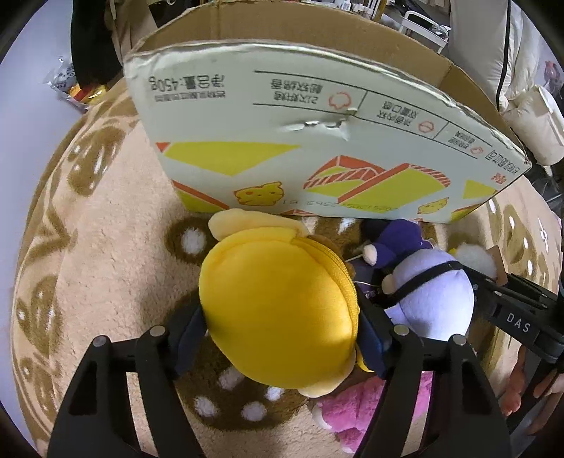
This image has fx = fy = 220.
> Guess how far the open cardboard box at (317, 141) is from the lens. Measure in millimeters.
Roughly 81 mm from the viewpoint.
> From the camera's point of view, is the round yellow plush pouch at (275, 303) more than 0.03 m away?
yes
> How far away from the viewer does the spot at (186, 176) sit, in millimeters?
101 mm from the camera.
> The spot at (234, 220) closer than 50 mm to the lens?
no
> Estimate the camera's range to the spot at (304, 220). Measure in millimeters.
The depth is 156 mm.
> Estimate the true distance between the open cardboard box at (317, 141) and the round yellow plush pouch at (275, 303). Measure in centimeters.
Roughly 6.8 cm.
